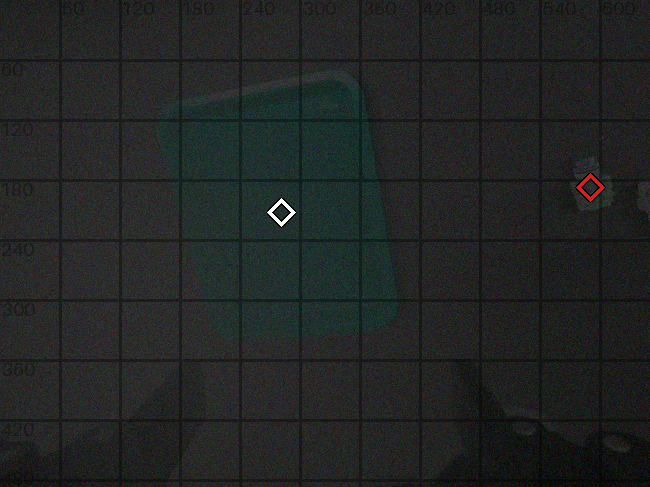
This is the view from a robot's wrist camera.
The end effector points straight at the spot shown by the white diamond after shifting 8.9 cm left and 4.7 cm up.
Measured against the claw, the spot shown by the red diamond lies right.
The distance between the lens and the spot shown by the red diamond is 48.3 cm.
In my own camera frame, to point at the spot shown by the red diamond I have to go up.
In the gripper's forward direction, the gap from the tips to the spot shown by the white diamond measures 40.8 cm.
